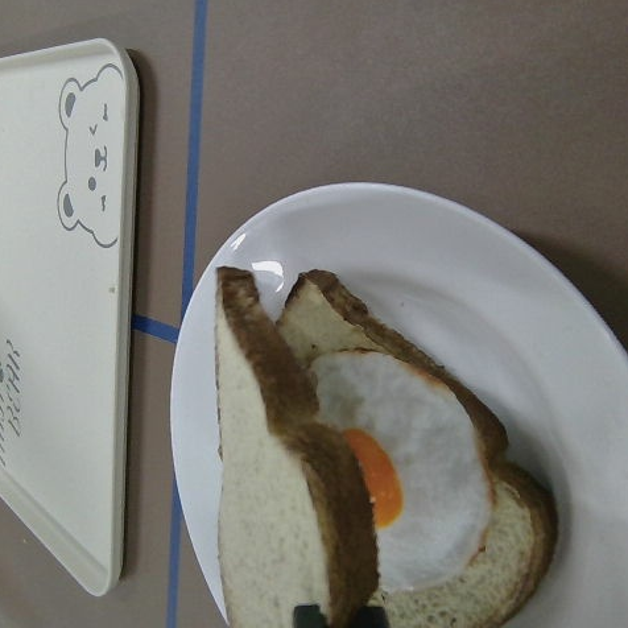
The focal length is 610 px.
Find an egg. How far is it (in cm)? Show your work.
Pixel: (409, 430)
Edges: (372, 352), (453, 576)
Apparent size = √((453 - 372)² + (576 - 352)²) = 238 px
True size ≈ 8.1 cm
Depth = focal length · true size / apparent size = 610 · 8.1 / 238 = 20.8 cm
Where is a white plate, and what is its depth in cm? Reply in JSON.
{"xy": [441, 272], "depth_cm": 20.2}
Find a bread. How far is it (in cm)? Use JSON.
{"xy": [294, 528], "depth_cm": 13.2}
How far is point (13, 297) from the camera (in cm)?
52.5
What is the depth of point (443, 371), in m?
0.222
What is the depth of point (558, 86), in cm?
19.6
